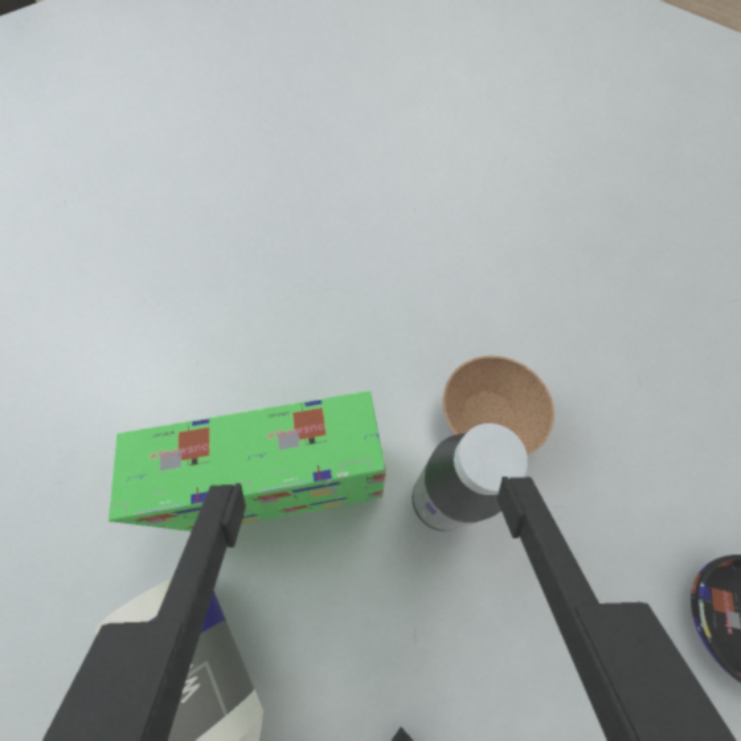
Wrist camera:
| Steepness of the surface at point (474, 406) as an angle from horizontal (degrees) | 0 |
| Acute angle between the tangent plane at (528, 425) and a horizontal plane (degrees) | 52 |
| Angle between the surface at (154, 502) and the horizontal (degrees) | 0 |
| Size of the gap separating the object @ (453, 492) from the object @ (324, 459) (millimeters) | 23 |
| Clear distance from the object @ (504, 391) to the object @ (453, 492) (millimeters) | 12 |
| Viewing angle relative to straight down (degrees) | 25 |
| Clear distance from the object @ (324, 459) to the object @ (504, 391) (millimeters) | 57 |
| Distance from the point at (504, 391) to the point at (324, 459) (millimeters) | 190 |
